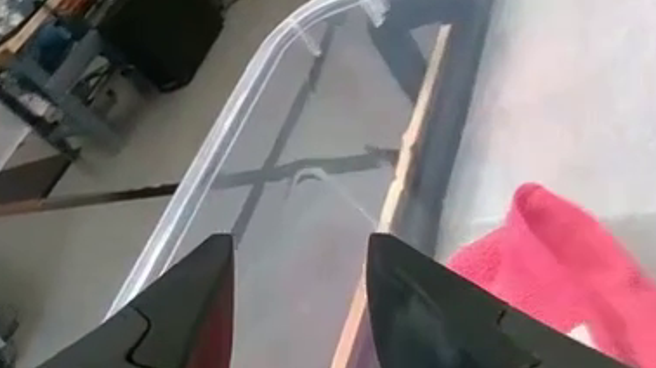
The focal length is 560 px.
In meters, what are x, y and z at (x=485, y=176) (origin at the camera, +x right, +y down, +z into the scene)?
(0.090, -0.005, 0.341)

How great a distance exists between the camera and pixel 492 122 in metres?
0.365

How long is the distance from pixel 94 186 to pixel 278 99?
10.207 ft

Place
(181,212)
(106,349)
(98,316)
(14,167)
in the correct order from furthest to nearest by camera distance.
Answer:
(14,167)
(98,316)
(181,212)
(106,349)

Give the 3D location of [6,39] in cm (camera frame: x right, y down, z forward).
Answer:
(-187.5, -84.6, 303.6)

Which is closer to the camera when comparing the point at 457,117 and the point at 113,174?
the point at 457,117

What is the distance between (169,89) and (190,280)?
3415mm

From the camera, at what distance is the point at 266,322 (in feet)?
0.810

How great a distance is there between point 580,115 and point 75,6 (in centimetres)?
358.7

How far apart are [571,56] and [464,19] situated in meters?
0.154

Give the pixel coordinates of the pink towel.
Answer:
(564,308)

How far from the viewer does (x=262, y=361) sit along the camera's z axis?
0.799ft

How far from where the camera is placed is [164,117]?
3102 millimetres

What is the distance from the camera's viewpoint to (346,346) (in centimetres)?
29.0

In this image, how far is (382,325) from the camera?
0.317ft

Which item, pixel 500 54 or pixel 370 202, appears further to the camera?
pixel 500 54

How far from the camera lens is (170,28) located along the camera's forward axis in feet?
10.594

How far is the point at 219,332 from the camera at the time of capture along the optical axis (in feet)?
0.265
